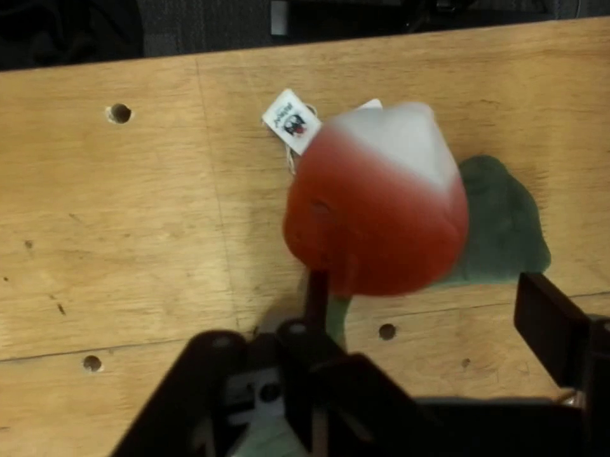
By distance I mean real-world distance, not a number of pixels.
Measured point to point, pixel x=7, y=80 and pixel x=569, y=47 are 26.7 centimeters apart.
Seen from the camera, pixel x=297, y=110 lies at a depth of 22.6 centimeters.
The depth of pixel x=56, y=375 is 26.1 centimeters.
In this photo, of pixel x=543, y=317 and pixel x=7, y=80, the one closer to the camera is pixel x=543, y=317.
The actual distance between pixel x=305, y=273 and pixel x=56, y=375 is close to 14.5 centimeters.
